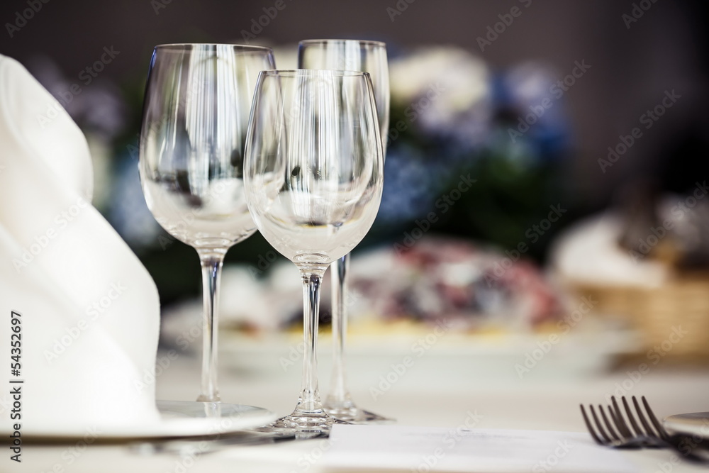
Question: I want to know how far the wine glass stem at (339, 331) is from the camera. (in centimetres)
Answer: 77.0 cm

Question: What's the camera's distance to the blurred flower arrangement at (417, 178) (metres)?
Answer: 1.235 m

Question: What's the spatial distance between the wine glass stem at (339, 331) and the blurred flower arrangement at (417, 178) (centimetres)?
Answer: 48.2 cm

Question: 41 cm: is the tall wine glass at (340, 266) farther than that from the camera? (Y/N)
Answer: Y

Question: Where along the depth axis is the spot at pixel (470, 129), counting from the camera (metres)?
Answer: 1.292 m

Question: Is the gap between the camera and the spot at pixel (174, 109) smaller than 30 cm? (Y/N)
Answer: N

